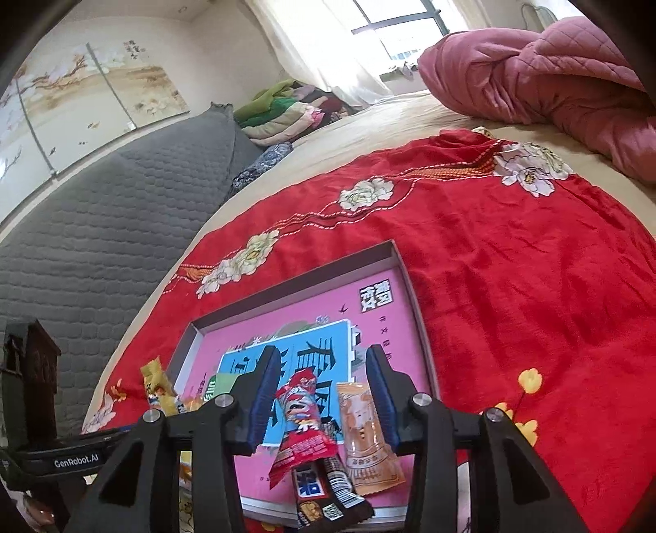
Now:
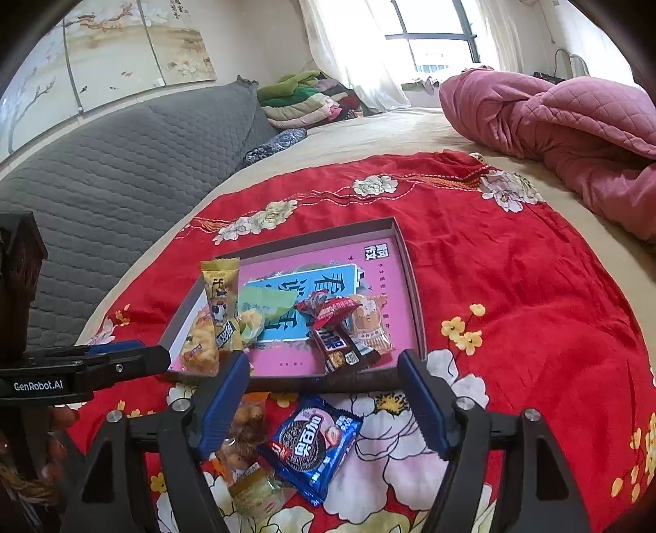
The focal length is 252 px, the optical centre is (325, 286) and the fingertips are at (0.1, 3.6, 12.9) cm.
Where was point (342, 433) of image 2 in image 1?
out of view
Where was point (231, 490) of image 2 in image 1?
out of view
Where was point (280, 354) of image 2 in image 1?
[260, 465]
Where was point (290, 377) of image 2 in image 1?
[266, 512]
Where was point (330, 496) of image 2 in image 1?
out of view
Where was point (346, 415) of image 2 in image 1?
out of view
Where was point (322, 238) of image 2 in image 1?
[303, 285]
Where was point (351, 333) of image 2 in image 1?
[336, 462]
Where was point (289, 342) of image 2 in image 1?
[269, 449]
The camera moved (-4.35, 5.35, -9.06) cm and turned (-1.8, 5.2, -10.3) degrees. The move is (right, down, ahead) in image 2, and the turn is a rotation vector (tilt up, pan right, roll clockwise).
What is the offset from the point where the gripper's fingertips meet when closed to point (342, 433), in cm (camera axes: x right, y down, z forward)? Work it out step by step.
Match in image 1: out of view, so can't triangulate
Depth ≈ 15.6 cm
Right of the camera ≈ 1.2 cm
Down from the camera ≈ 10.3 cm
Offset = (right, down, depth) − fingertips = (1.2, 10.3, 15.6) − (0.1, 3.6, 12.9) = (1.1, 6.7, 2.7) cm
Between the fingers? no
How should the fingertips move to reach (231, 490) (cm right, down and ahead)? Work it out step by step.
Match in image 1: out of view, so can't triangulate
Depth ≈ 13.0 cm
Right of the camera ≈ -6.9 cm
Down from the camera ≈ 14.9 cm
Offset = (right, down, depth) − fingertips = (-6.9, 14.9, 13.0) − (0.1, 3.6, 12.9) = (-7.0, 11.3, 0.1) cm
Between the fingers? no
